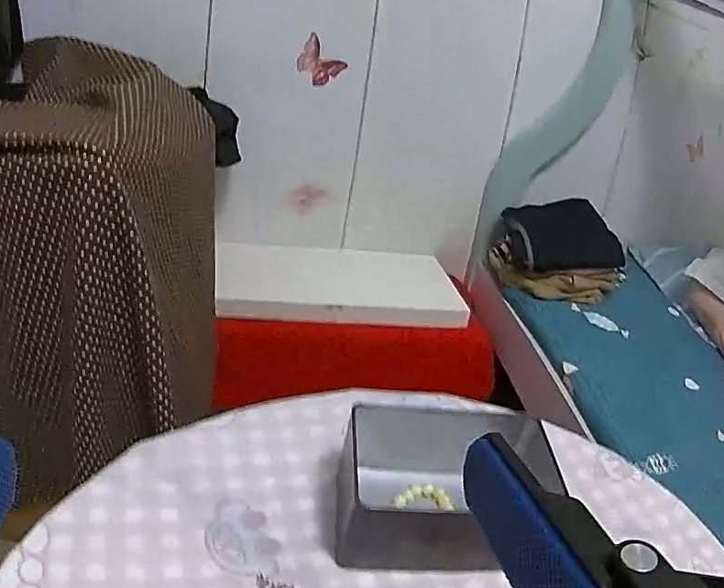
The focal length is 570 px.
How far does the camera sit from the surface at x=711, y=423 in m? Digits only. 0.998
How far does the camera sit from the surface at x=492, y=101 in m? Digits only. 1.392
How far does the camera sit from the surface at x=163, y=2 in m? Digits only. 1.130
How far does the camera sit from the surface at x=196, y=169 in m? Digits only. 0.891
